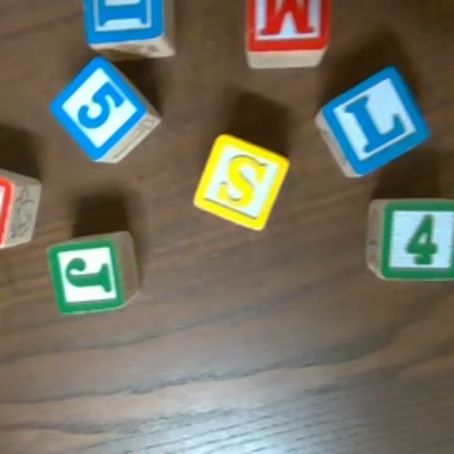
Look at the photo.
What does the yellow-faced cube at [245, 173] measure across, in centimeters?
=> 3.1 cm
